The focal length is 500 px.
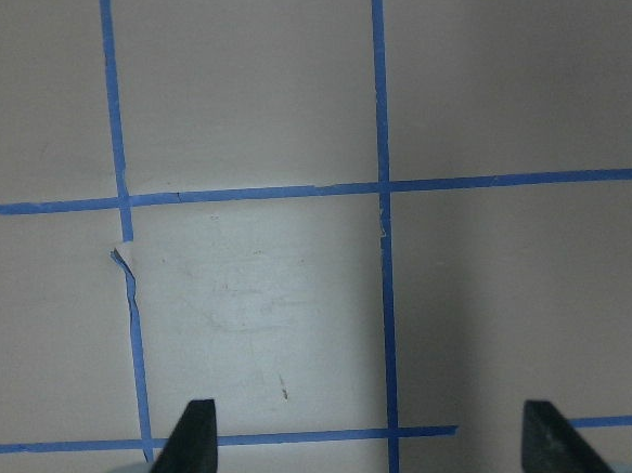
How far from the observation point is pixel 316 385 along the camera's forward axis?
487 mm

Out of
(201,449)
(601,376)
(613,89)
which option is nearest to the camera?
(201,449)

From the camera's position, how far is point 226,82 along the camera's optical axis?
0.454 meters

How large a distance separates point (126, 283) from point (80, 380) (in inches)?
4.27

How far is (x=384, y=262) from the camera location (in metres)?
0.470

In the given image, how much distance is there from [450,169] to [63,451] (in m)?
0.466

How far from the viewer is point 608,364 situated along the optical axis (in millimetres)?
475

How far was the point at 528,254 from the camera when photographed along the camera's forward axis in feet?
1.524

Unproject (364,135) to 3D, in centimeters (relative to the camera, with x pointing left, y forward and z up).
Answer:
(-4.4, 45.6, 9.2)

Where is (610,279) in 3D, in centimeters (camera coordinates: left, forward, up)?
(-27.6, 46.5, -4.1)

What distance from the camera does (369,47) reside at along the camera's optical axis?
1.462 ft

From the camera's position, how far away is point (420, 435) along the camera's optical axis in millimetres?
490

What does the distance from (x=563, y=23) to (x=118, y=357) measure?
0.514 meters

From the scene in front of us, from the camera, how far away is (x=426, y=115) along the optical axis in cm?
45.2

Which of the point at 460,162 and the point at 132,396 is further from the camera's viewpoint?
the point at 132,396

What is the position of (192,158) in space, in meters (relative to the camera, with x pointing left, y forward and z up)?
(0.113, 0.464, 0.072)

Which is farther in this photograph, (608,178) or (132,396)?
(132,396)

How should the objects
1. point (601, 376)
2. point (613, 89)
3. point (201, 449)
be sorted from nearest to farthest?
point (201, 449), point (613, 89), point (601, 376)

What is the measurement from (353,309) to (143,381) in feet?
0.709

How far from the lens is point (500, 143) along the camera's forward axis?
17.83 inches

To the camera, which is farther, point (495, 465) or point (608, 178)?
point (495, 465)

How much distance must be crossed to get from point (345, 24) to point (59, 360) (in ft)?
1.365

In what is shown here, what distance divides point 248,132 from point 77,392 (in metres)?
0.303
